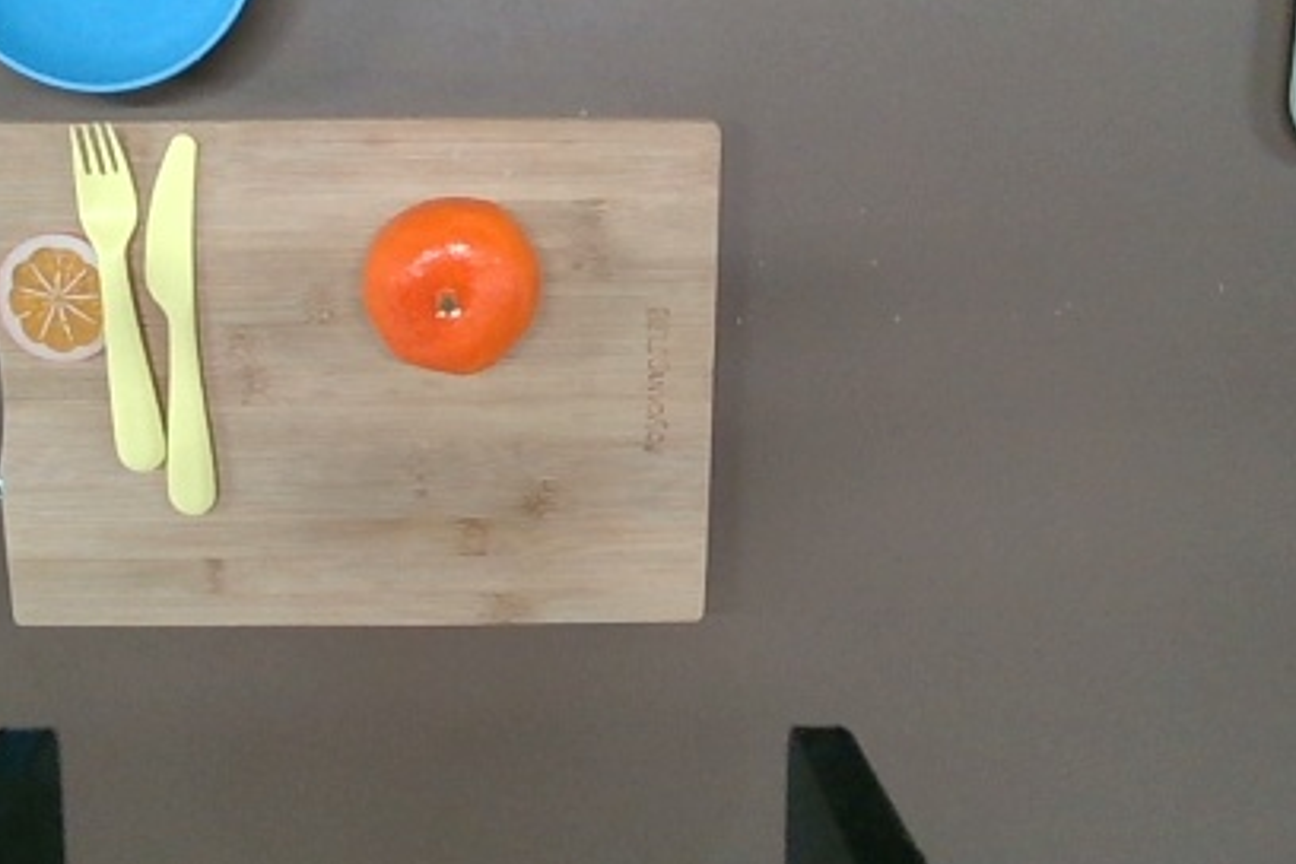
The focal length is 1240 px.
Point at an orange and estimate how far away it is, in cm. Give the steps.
Pixel: (449, 277)
Endpoints: (366, 285), (538, 285)
Size in the image = 538 − 366 = 172 px
Physical size ≈ 7.0 cm
Distance from the camera = focal length × physical size / size in the image = 1240 × 7.0 / 172 = 50.5 cm
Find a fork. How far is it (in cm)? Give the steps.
Pixel: (103, 179)
Endpoints: (99, 126), (137, 467)
Size in the image = √((137 − 99)² + (467 − 126)²) = 343 px
Physical size ≈ 15.4 cm
Distance from the camera = focal length × physical size / size in the image = 1240 × 15.4 / 343 = 55.7 cm
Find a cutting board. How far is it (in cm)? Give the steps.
Pixel: (519, 490)
Endpoints: (1, 371), (709, 371)
Size in the image = 709 − 1 = 708 px
Physical size ≈ 32.0 cm
Distance from the camera = focal length × physical size / size in the image = 1240 × 32.0 / 708 = 56.0 cm
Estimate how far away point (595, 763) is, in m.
0.614
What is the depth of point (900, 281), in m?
0.569
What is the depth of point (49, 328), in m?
0.547
